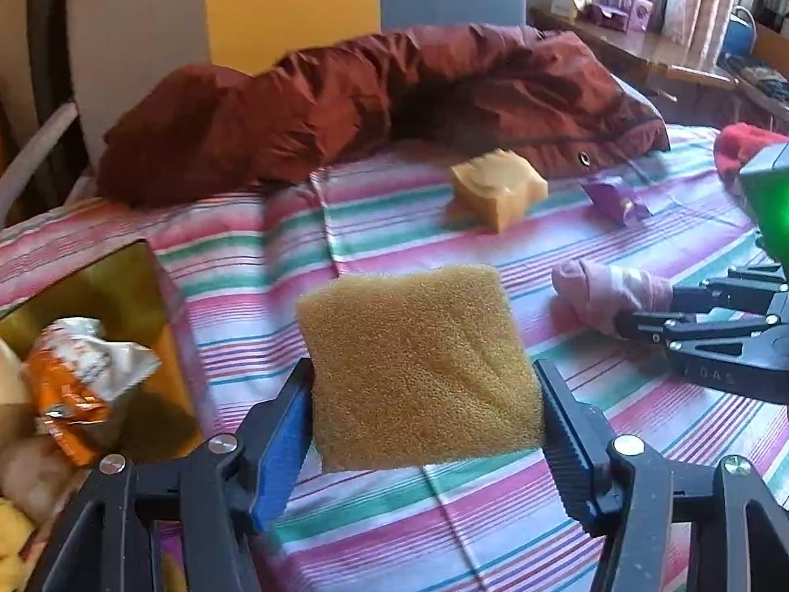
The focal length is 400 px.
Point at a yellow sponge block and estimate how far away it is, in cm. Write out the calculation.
Pixel: (421, 367)
Edge pixels: (313, 380), (526, 352)
Size in the image = sqrt((526 - 313)**2 + (380 - 352)**2) = 215 px
Actual size ~ 5.8 cm
Depth = focal length * actual size / size in the image = 400 * 5.8 / 215 = 10.8 cm
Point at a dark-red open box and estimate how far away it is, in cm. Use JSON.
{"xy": [101, 292], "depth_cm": 22.3}
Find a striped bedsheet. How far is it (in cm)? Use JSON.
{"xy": [499, 540], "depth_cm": 16.3}
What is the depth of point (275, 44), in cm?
73.2
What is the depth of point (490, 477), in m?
0.188
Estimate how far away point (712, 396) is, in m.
0.223
